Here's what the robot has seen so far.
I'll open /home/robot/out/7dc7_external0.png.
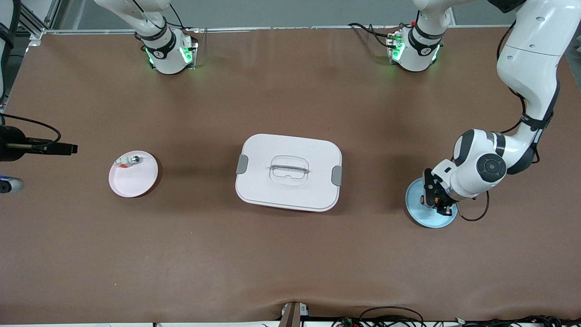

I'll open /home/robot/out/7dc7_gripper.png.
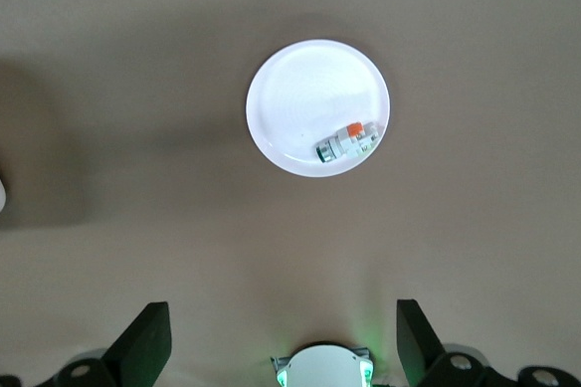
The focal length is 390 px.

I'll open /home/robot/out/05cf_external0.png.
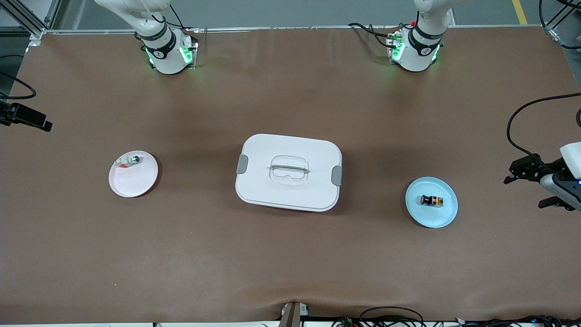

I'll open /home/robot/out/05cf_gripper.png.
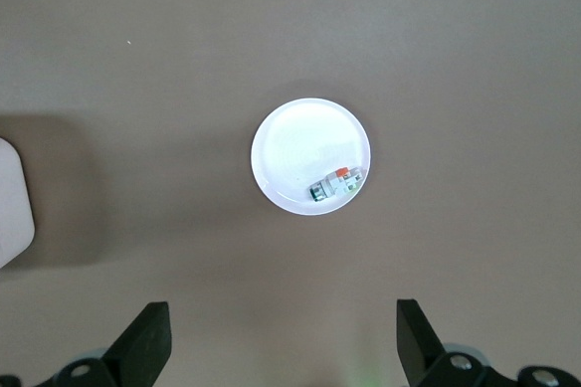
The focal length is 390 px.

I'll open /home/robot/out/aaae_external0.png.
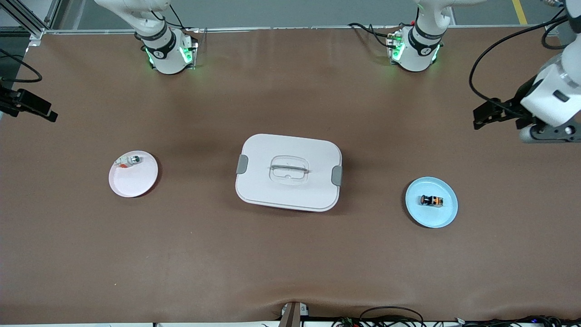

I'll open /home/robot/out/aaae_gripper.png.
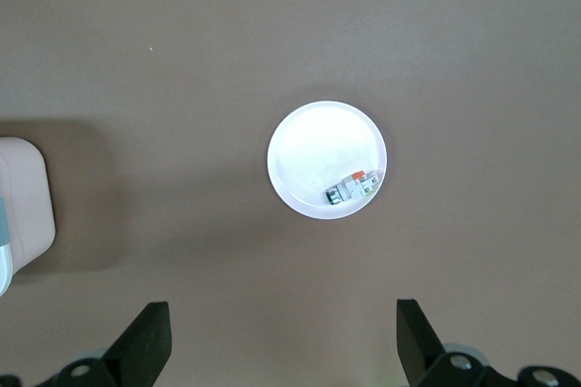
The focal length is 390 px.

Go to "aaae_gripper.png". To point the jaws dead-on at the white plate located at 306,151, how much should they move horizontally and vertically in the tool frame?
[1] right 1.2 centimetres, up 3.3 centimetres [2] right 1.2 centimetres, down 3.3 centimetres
[1] right 1.2 centimetres, up 3.3 centimetres

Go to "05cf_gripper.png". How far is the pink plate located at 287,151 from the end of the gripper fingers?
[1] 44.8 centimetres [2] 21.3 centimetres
[1] 44.8 centimetres

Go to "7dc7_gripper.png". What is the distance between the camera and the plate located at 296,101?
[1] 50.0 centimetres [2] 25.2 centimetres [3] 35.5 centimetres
[1] 50.0 centimetres

